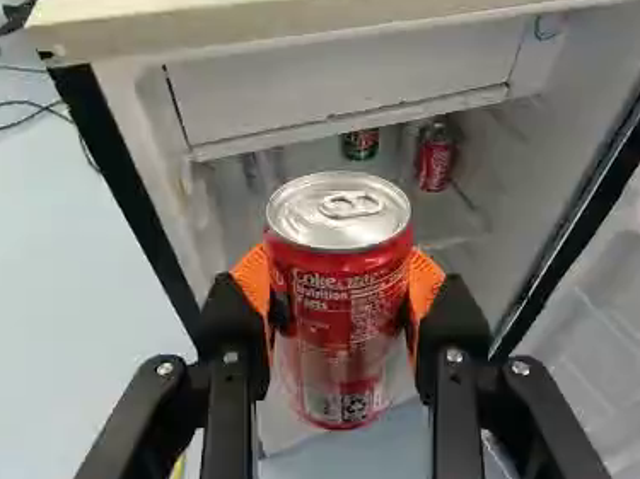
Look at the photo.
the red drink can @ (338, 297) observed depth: 15.1 centimetres
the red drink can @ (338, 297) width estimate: 4.9 centimetres
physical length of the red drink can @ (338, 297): 11.4 centimetres
